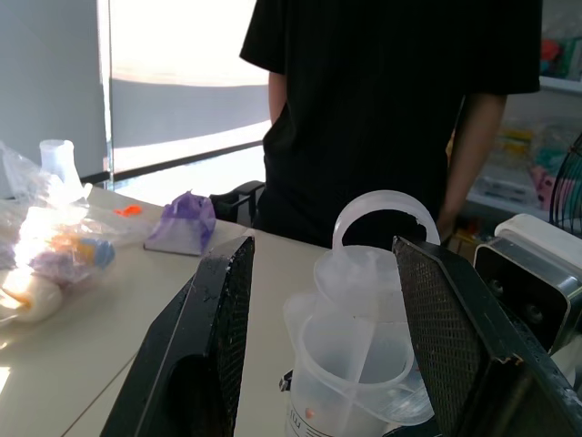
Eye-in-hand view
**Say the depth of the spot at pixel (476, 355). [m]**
0.060m

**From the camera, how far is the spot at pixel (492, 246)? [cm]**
15.4cm

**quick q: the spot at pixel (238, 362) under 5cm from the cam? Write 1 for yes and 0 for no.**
0

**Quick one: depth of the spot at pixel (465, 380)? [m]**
0.063m

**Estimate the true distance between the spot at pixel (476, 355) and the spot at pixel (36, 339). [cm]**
44.8cm

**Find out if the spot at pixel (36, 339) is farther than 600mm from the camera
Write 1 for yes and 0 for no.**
0

